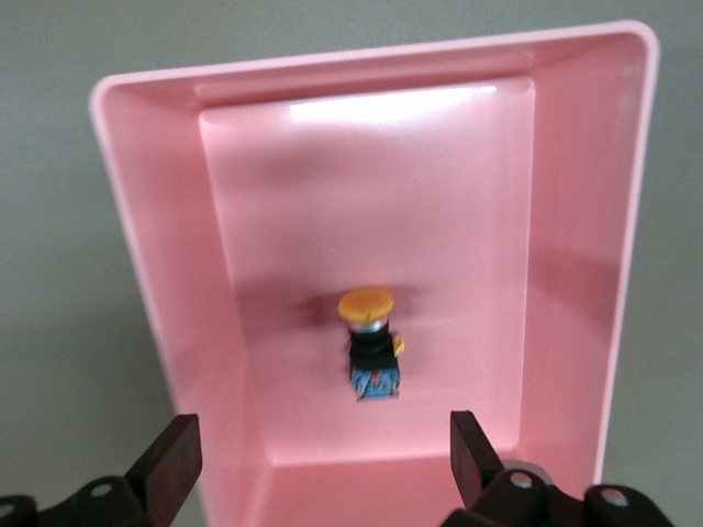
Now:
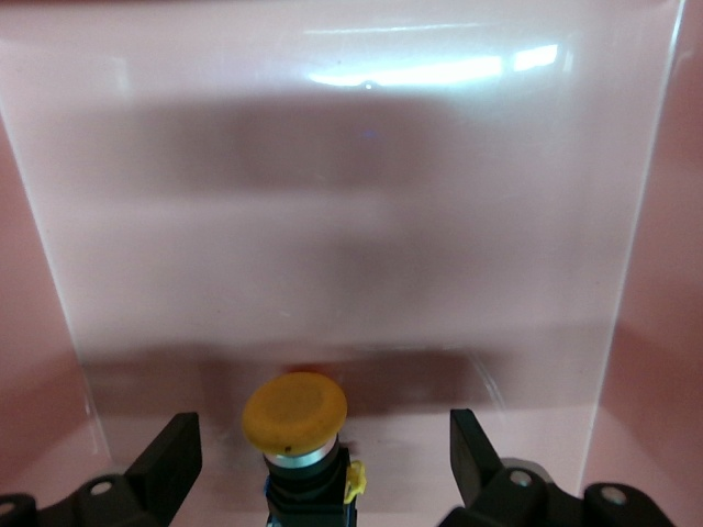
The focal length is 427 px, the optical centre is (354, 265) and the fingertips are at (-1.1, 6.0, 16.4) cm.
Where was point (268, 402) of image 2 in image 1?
[351, 298]
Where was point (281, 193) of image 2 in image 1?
[346, 188]
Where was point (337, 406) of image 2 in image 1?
[387, 299]
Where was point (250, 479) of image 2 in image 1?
[332, 362]
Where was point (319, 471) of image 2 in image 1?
[378, 336]
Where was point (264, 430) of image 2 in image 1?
[350, 312]
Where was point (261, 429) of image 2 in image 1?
[349, 311]
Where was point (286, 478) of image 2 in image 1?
[361, 340]
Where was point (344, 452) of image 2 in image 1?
[389, 334]
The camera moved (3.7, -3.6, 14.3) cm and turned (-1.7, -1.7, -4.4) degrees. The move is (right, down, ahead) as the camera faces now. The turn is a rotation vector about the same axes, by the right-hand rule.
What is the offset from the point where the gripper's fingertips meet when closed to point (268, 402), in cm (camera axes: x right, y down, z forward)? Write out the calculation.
In image 1: (351, 298)
Lens distortion: small
Corrected for the turn = (351, 298) rotated by (1.7, 1.7, 4.4) degrees = (362, 285)
Disparity in y = 285 - 402 = -117 px
Pixels from centre = 285 - 265 = 20 px
Depth = (focal length * move down - pixels from centre * move ahead) / disparity = (427 * (-3.6) - 20 * 14.3) / (-117) = (-1537.2 - 286) / (-117) = -1823.2 / (-117) = 15.6 cm
Right of the camera = (x - centre x) * depth / focal length = (268 - 354) * 15.6 / 427 = -3.1 cm
Down from the camera = (y - centre y) * depth / focal length = (402 - 265) * 15.6 / 427 = 5.0 cm
From the fingertips = (right, down, depth) - fingertips = (-3.1, 5.0, 15.6) - (-1.1, 6.0, 16.4) = (-2.0, -1.0, -0.8) cm
Would closing now pinch that exact spot? maybe
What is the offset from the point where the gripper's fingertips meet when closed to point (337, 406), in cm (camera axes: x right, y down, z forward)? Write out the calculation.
In image 1: (387, 299)
Lens distortion: small
Corrected for the turn = (387, 299) rotated by (1.7, 1.7, 4.4) degrees = (397, 289)
Disparity in y = 289 - 406 = -117 px
Pixels from centre = 289 - 265 = 24 px
Depth = (focal length * move down - pixels from centre * move ahead) / disparity = (427 * (-3.6) - 24 * 14.3) / (-117) = (-1537.2 - 343.2) / (-117) = -1880.4 / (-117) = 16.1 cm
Right of the camera = (x - centre x) * depth / focal length = (337 - 354) * 16.1 / 427 = -0.6 cm
Down from the camera = (y - centre y) * depth / focal length = (406 - 265) * 16.1 / 427 = 5.3 cm
From the fingertips = (right, down, depth) - fingertips = (-0.6, 5.3, 16.1) - (-1.1, 6.0, 16.4) = (0.5, -0.7, -0.3) cm
Would closing now pinch that exact spot? yes
